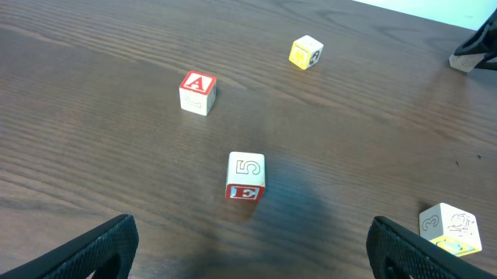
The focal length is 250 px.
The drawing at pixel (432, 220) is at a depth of 217 mm.
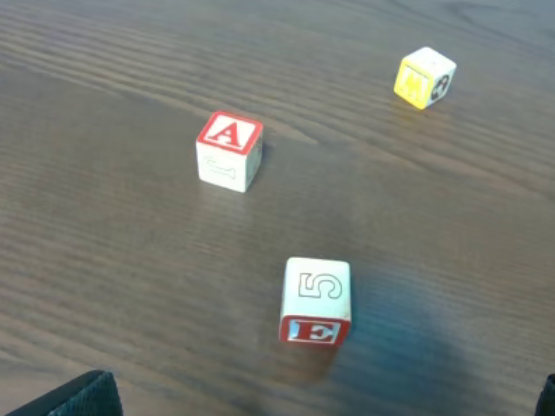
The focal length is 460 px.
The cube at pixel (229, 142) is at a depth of 251 mm.
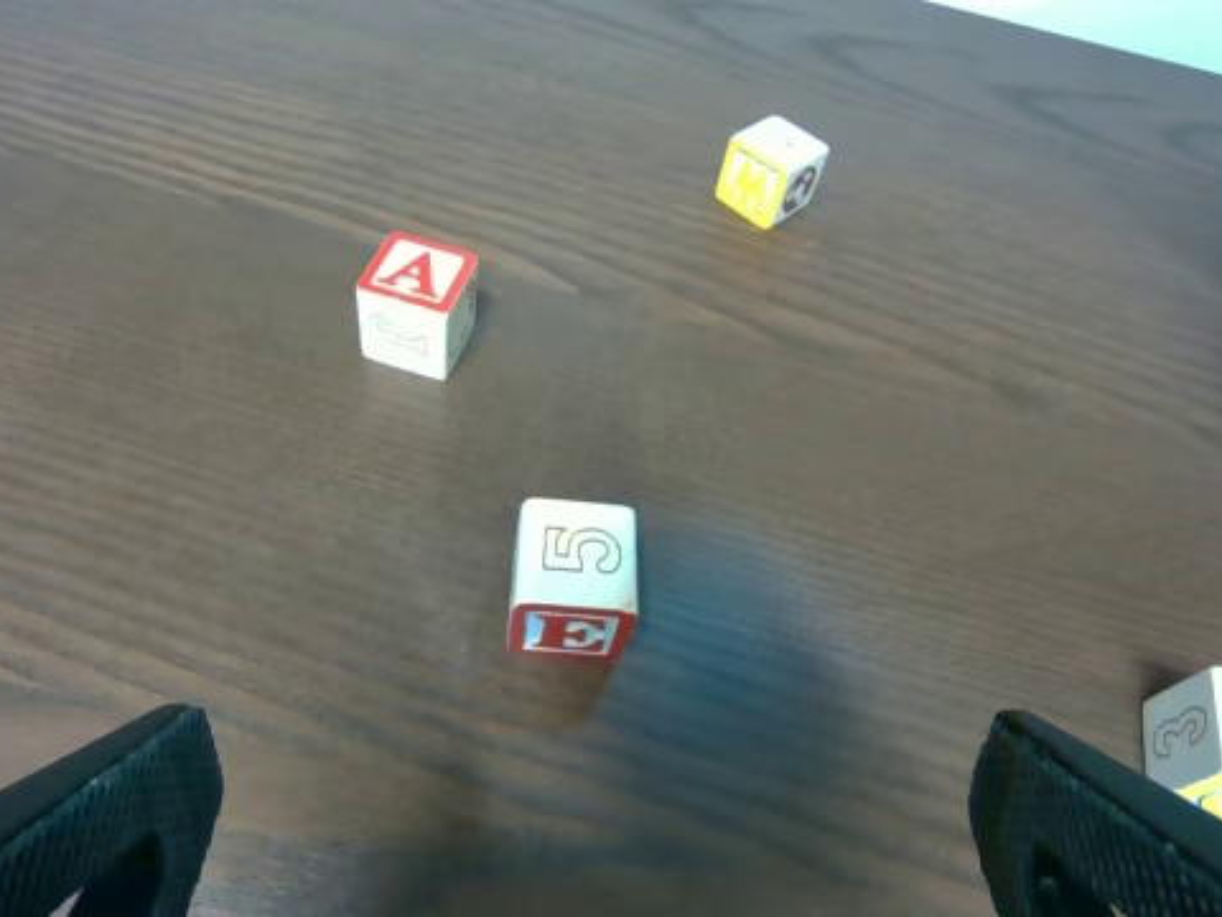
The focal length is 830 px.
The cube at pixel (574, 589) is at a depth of 198 mm.
